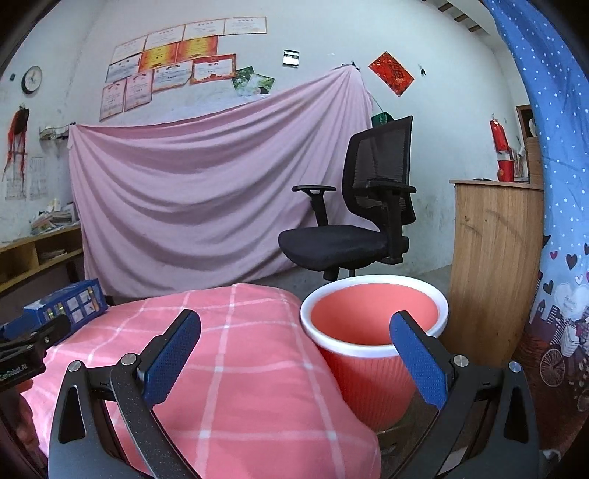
<question>farther from camera: the spot at x=309, y=392 or the spot at x=394, y=163?
a. the spot at x=394, y=163 b. the spot at x=309, y=392</question>
<answer>a</answer>
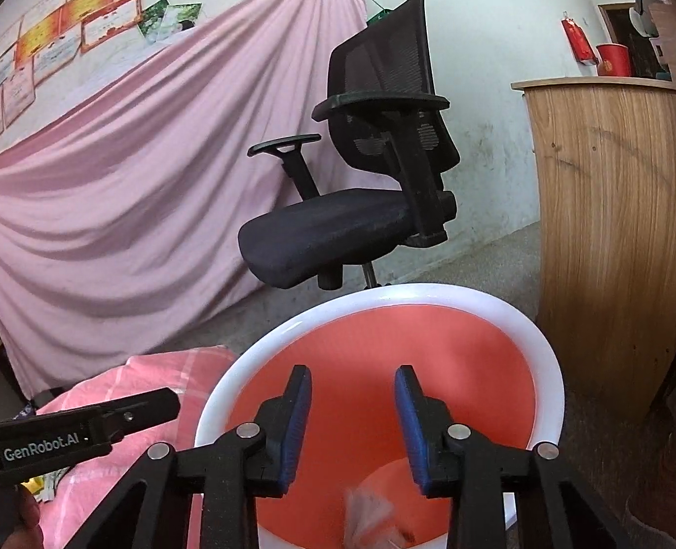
<question>farther from camera: the spot at x=483, y=249 or the spot at x=155, y=247?
a. the spot at x=155, y=247 b. the spot at x=483, y=249</question>
<answer>b</answer>
